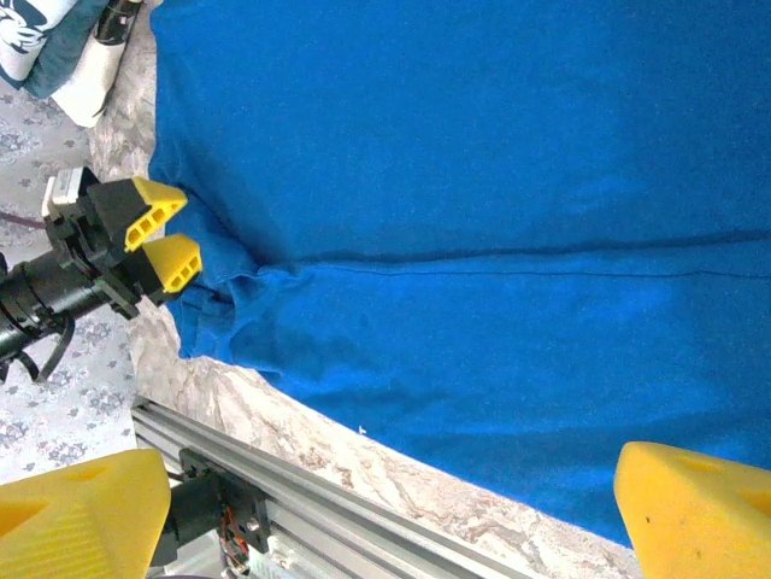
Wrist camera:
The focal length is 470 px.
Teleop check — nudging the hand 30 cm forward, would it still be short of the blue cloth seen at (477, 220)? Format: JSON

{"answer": false}

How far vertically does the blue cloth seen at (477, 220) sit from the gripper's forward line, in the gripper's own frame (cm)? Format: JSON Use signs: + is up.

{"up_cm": 0.1}

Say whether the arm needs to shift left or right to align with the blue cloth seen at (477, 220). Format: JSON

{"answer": "right"}

